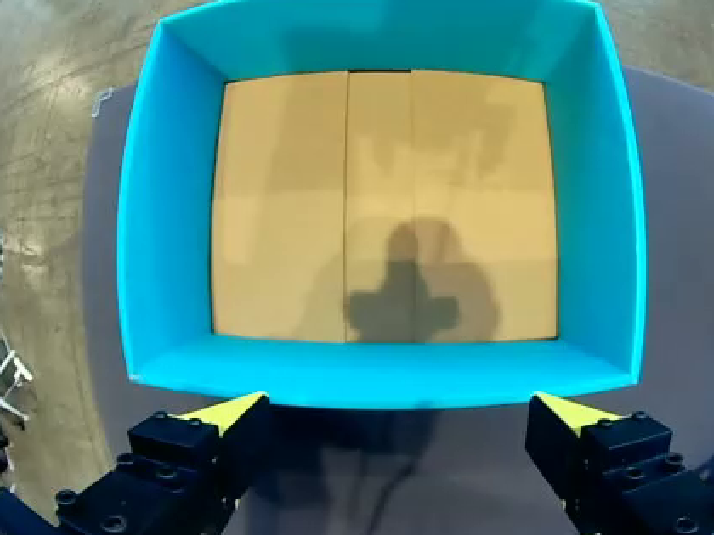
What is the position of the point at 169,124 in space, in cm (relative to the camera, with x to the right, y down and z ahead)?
(-17.0, -12.3, 27.0)

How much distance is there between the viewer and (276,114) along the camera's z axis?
13.74 inches

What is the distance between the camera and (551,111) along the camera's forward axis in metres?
0.306

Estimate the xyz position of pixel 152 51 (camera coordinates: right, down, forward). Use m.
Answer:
(-0.180, -0.178, 0.227)

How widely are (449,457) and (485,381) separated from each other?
0.560 ft

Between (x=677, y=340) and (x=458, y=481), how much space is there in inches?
12.49

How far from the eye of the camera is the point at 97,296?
0.389m

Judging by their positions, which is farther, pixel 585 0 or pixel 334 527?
pixel 334 527

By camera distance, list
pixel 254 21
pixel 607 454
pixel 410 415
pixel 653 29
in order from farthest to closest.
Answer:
pixel 653 29
pixel 410 415
pixel 254 21
pixel 607 454

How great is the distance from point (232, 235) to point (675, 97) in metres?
0.584

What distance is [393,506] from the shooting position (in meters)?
0.344

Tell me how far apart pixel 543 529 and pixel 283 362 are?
1.279ft

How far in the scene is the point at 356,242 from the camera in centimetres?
34.1

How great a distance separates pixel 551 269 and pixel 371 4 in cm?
29.5

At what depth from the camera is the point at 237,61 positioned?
316mm

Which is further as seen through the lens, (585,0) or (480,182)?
(480,182)

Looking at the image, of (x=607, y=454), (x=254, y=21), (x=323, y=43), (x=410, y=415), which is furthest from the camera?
(x=410, y=415)

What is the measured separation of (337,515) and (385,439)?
5.02 inches

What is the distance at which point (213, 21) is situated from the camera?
0.785ft

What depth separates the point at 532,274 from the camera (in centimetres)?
32.0

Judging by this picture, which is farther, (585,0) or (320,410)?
(320,410)

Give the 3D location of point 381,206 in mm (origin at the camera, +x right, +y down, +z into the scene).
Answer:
(23, -58, 337)

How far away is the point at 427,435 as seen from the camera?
1.111 feet
